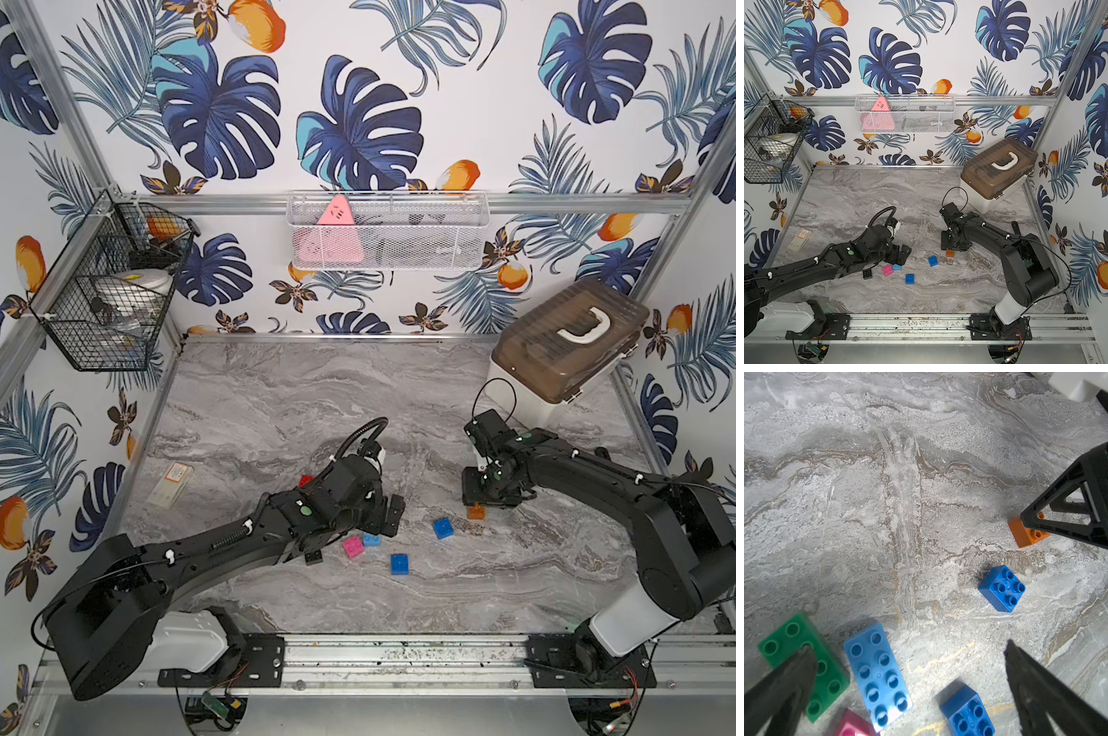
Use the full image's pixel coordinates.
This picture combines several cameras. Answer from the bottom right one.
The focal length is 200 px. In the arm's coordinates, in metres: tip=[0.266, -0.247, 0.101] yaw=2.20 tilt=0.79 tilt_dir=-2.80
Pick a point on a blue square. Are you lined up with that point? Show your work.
Blue square: at (966, 712)
Where the gripper would land if lowered vertically: (886, 638)
Offset right in the image: about 0.068 m
Offset up in the image: about -0.056 m
Image right, in the arm's axes = (cos(yaw), sin(yaw)) = (cos(2.20), sin(2.20)) = (-0.589, 0.808)
Image up, in the arm's axes = (-sin(yaw), cos(yaw)) = (-0.808, -0.589)
Move = offset right * image right + offset up * image up = 0.068 * (-0.589, 0.808) + (-0.056) * (-0.808, -0.589) = (0.005, 0.088) m
Target = tip + move = (0.266, -0.247) + (0.005, 0.088) = (0.271, -0.159) m
Distance to move = sqrt(0.005^2 + 0.088^2) = 0.088 m
Lined up (within 0.02 m)? 0.088 >= 0.02, so no
